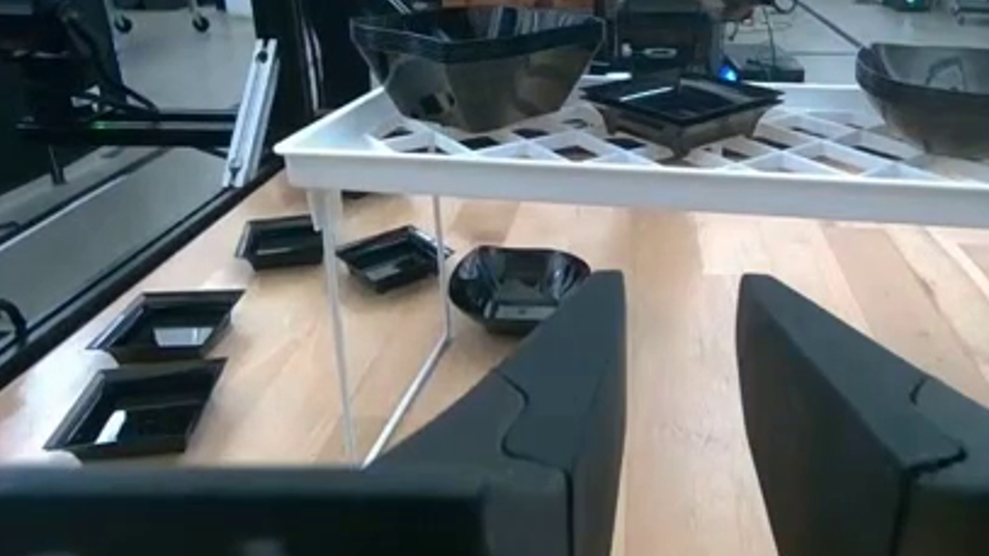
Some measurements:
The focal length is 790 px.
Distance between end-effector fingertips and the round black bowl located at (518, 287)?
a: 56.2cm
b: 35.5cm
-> b
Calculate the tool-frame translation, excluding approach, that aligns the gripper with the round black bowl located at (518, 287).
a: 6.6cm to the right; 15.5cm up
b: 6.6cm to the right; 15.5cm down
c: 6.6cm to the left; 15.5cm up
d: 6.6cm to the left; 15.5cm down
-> d
